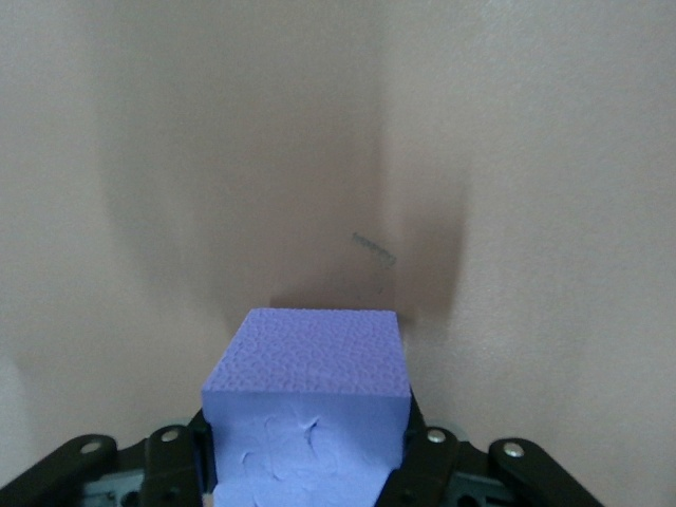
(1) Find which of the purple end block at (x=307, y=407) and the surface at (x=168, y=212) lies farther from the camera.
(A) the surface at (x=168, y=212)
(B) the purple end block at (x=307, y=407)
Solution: (A) the surface at (x=168, y=212)
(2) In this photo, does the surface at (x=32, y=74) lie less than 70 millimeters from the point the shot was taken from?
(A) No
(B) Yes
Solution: (A) No
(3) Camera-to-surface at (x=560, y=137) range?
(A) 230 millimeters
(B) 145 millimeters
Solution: (B) 145 millimeters
